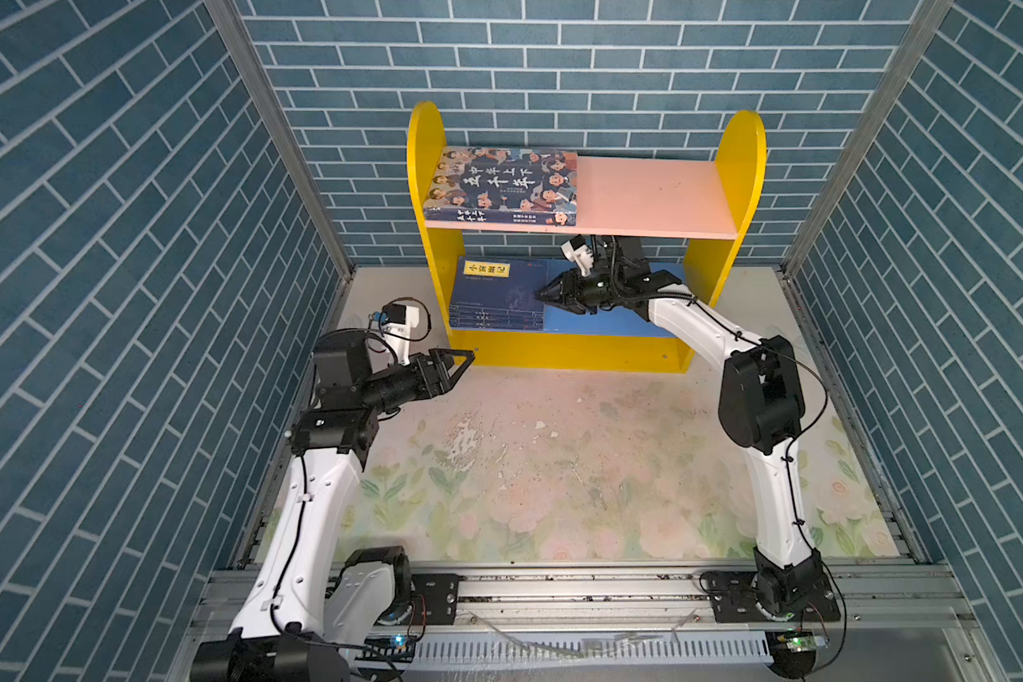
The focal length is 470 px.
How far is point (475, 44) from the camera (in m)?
0.857
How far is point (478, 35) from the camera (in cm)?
84.7
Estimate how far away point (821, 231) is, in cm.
116.0
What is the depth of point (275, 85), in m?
0.923
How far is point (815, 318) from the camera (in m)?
1.190
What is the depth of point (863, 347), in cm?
99.0
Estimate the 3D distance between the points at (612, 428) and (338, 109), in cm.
86.1
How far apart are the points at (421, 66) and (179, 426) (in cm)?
73.8
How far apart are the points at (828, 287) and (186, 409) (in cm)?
131.8
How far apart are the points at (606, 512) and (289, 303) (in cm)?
79.3
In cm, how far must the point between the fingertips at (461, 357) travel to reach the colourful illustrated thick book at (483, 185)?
28.1
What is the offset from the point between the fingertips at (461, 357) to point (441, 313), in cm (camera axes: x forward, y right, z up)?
15.3, -6.8, 7.0
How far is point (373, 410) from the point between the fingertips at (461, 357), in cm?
19.0
